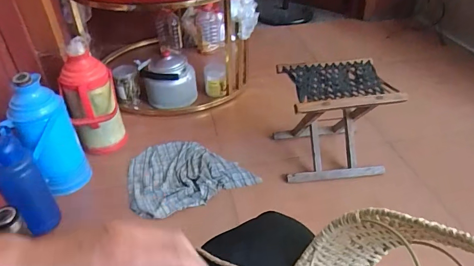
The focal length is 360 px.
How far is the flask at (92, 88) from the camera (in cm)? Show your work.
Edges: (73, 37), (102, 153)
True size ≈ 39.6 cm
Size in the image = sqrt((102 - 73)^2 + (153 - 37)^2) = 120 px
Distance from the camera = focal length * true size / size in the image = 360 * 39.6 / 120 = 118.8 cm
